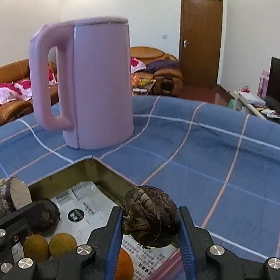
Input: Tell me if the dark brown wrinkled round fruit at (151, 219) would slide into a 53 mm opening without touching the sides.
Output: yes
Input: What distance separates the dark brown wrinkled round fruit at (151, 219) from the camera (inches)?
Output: approximately 4.0 in
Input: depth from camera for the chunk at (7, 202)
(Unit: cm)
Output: approximately 11.3 cm
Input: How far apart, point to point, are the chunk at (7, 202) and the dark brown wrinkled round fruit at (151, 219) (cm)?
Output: approximately 10.2 cm
